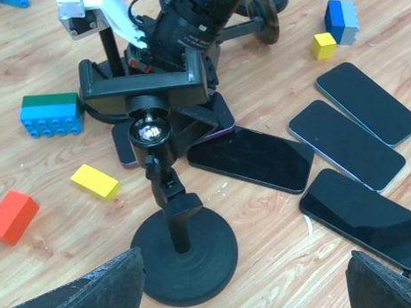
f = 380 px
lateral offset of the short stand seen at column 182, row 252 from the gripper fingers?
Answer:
65 millimeters to the left
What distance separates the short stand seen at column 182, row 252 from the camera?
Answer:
381 millimeters
